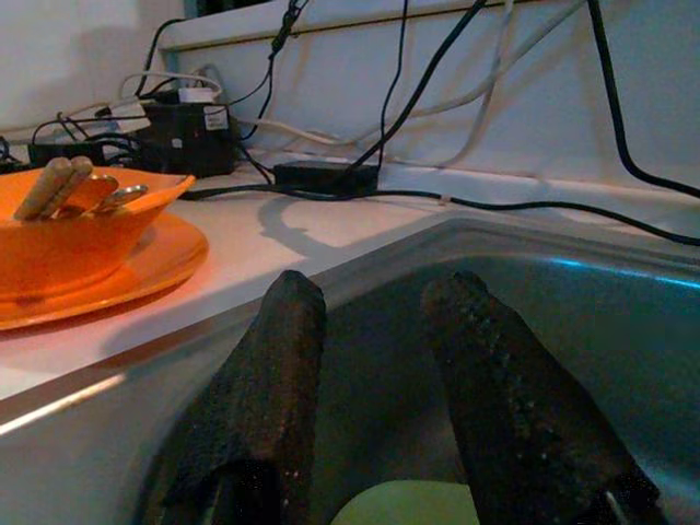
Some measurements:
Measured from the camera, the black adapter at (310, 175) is 53.4 cm away.
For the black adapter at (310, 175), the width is 3.9 cm.
